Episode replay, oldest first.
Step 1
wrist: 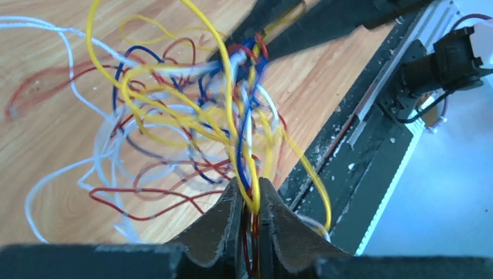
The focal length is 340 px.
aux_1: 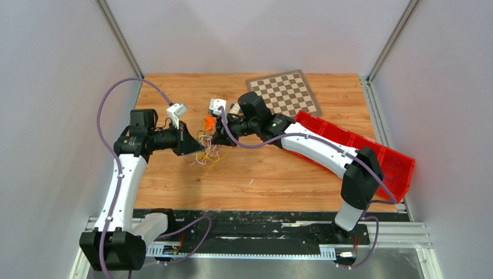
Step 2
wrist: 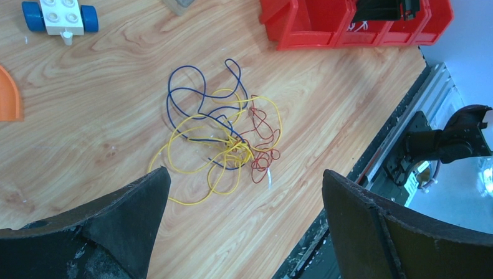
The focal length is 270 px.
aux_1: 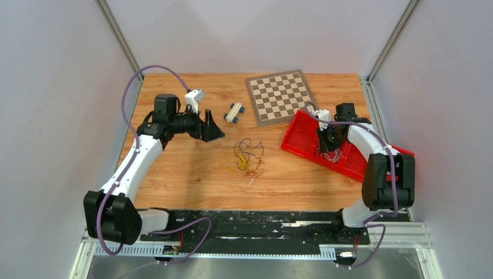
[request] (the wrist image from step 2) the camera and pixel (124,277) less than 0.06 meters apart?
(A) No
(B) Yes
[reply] (A)
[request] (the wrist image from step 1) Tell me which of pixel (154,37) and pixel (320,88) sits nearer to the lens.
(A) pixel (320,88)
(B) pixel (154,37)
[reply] (B)
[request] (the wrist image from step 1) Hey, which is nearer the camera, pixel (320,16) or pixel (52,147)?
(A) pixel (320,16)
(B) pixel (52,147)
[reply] (A)
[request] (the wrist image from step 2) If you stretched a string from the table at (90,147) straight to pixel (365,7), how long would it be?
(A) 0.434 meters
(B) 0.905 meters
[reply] (A)
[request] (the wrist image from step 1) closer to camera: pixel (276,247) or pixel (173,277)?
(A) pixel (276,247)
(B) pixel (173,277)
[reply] (B)
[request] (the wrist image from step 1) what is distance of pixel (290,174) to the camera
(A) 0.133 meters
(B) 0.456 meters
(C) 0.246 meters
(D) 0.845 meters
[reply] (B)
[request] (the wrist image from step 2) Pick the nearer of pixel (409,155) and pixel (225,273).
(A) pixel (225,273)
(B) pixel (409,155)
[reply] (A)
